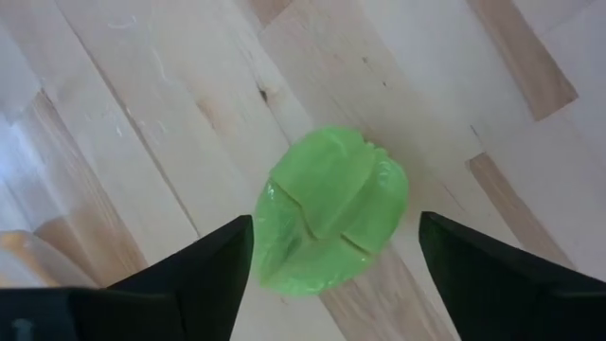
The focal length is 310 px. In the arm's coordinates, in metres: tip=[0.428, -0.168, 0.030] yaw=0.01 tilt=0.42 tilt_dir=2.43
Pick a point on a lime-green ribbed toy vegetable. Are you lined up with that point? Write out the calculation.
Lime-green ribbed toy vegetable: pixel (331, 204)
Spot straight below the gripper: (336, 225)
Error right in the picture ≈ -0.002 m
Error up in the picture ≈ 0.008 m
Picture right, in the arm's axes = (cos(yaw), sin(yaw)) = (cos(0.01), sin(0.01)) = (1.000, 0.010)
Picture up, in the arm's axes = (-sin(yaw), cos(yaw)) = (-0.010, 1.000)
Move = error right × picture right + error up × picture up = -0.002 × (1.000, 0.010) + 0.008 × (-0.010, 1.000) = (-0.002, 0.008) m
Goal = tip + move = (0.428, -0.168) + (-0.002, 0.008) = (0.426, -0.160) m
Distance to move = √((-0.002)² + 0.008²) = 0.008 m
Lined up (within 0.02 m)? 0.008 < 0.02, so yes
